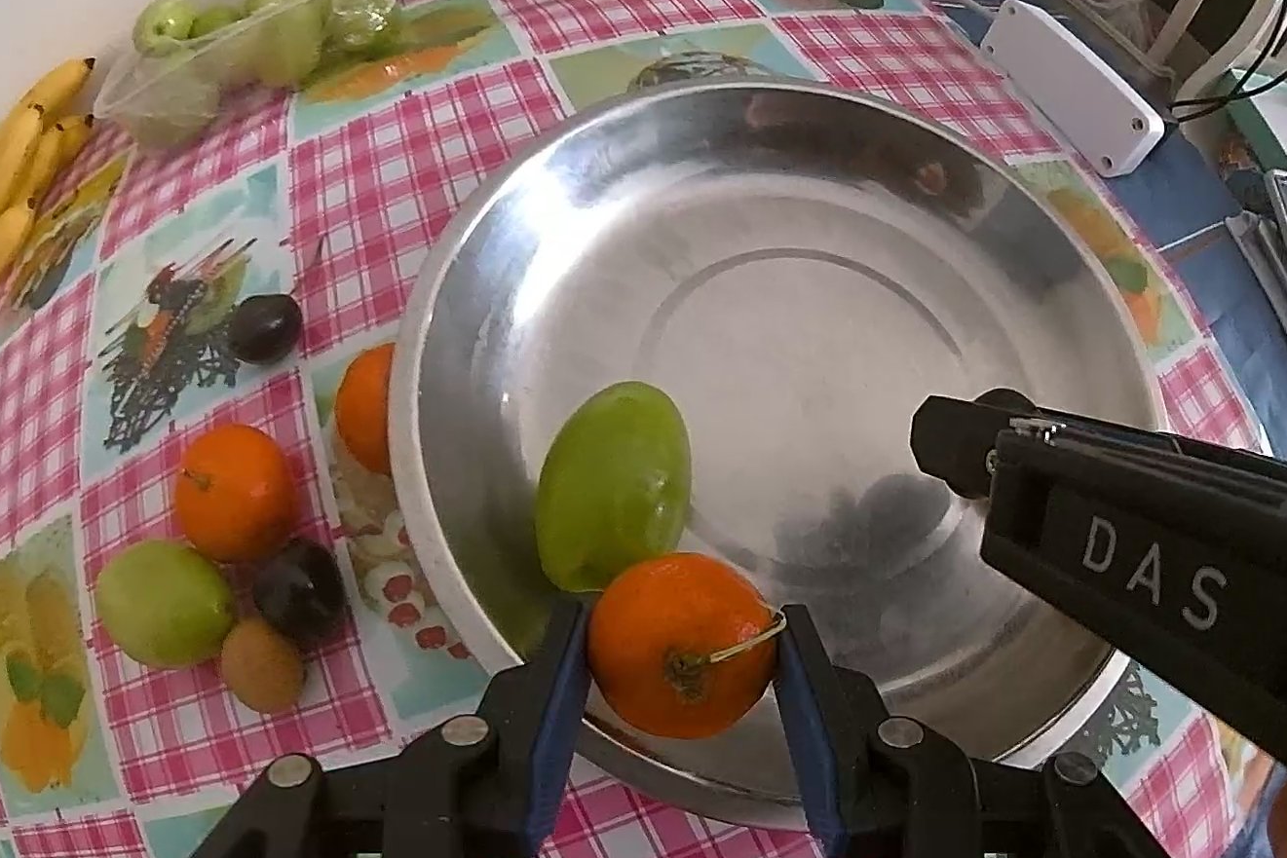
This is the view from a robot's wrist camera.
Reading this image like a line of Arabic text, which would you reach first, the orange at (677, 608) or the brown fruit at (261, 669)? the orange
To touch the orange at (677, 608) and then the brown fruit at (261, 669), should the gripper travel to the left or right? left
